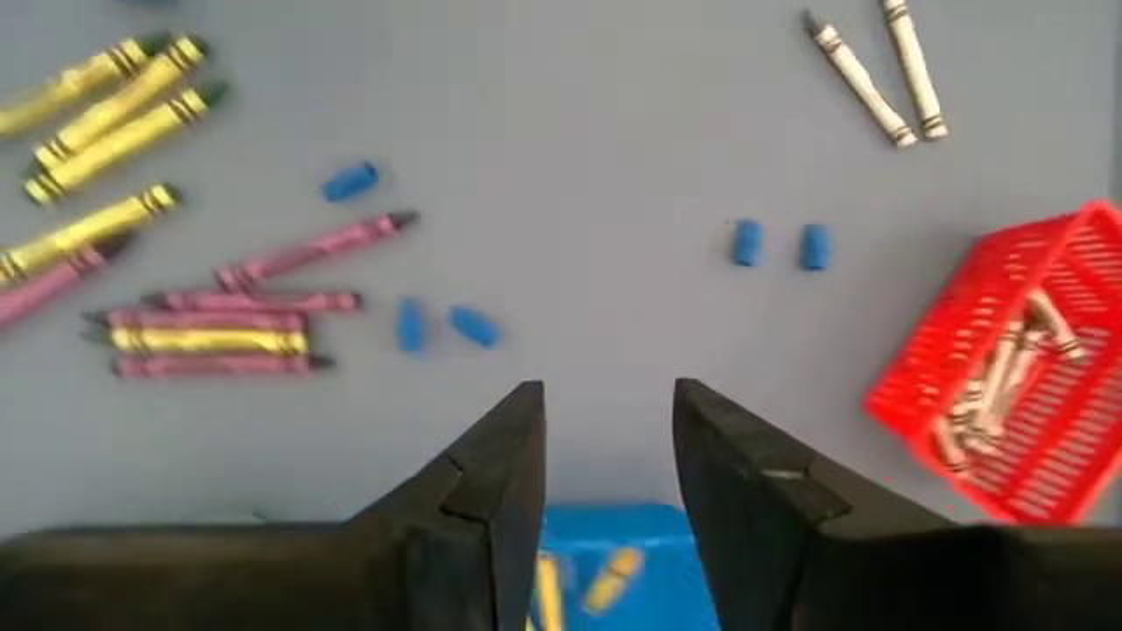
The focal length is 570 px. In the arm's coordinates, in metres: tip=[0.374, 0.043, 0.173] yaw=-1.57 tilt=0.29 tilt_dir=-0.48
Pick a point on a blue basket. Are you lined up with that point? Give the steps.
Blue basket: at (663, 602)
Going straight down, the gripper lands at: (535, 315)
Error right in the image ≈ 0.072 m
Error up in the image ≈ -0.162 m
Image right, in the arm's axes = (cos(yaw), sin(yaw)) = (cos(-1.57), sin(-1.57)) = (0.001, -1.000)
Image up, in the arm's axes = (-sin(yaw), cos(yaw)) = (1.000, 0.001)
Move = error right * image right + error up * image up = 0.072 * (0.001, -1.000) + (-0.162) * (1.000, 0.001) = (-0.162, -0.072) m
Goal = tip + move = (0.374, 0.043) + (-0.162, -0.072) = (0.212, -0.029) m
Distance to move = sqrt((-0.162)^2 + (-0.072)^2) = 0.177 m
Lined up (within 0.02 m)? 0.177 >= 0.02, so no
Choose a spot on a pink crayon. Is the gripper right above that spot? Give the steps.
Pink crayon: at (363, 233)
Going straight down, the gripper lands at: (535, 315)
Error right in the image ≈ -0.079 m
Error up in the image ≈ 0.039 m
Image right, in the arm's axes = (cos(yaw), sin(yaw)) = (cos(-1.57), sin(-1.57)) = (0.001, -1.000)
Image up, in the arm's axes = (-sin(yaw), cos(yaw)) = (1.000, 0.001)
Move = error right * image right + error up * image up = -0.079 * (0.001, -1.000) + 0.039 * (1.000, 0.001) = (0.039, 0.079) m
Goal = tip + move = (0.374, 0.043) + (0.039, 0.079) = (0.413, 0.122) m
Distance to move = sqrt(0.039^2 + 0.079^2) = 0.088 m
Lined up (within 0.02 m)? 0.088 >= 0.02, so no
